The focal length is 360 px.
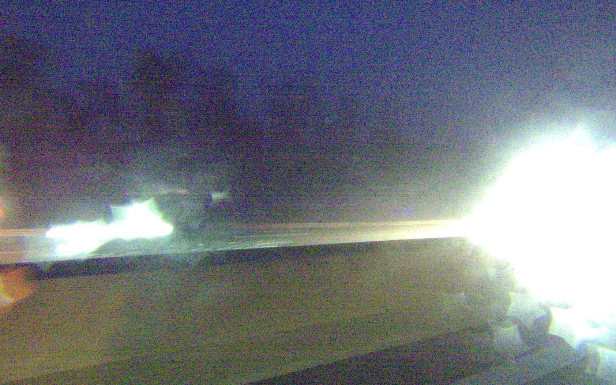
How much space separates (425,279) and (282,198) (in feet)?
29.2

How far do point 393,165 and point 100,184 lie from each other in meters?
49.1

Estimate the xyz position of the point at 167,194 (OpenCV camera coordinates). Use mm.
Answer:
(-17372, 243, 44650)

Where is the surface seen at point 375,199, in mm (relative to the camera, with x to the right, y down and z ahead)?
(13291, 1265, 71147)

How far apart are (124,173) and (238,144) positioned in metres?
14.3

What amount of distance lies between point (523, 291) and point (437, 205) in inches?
1462

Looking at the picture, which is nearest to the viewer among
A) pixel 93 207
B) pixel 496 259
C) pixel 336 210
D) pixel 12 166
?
pixel 496 259

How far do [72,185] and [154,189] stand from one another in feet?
27.0

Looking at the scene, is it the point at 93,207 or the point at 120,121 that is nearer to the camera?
the point at 93,207

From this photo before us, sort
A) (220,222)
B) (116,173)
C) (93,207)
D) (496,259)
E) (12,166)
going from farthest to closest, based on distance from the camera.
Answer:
1. (116,173)
2. (93,207)
3. (12,166)
4. (220,222)
5. (496,259)

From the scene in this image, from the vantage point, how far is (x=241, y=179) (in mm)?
49622

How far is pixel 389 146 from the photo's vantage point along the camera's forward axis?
2705 inches

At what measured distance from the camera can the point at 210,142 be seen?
48.2 metres

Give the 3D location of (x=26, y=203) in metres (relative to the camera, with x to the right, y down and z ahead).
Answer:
(-9.85, 0.39, 12.62)

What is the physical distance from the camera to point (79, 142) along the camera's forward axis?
123 ft

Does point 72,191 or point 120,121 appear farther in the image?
point 120,121

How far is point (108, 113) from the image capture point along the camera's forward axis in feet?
237

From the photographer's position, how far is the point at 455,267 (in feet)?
15.1

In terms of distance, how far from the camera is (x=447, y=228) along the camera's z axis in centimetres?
738

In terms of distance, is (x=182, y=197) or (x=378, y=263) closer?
(x=378, y=263)

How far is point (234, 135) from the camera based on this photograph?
4820 cm

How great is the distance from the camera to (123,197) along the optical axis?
41075mm

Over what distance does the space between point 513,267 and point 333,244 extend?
2632 millimetres
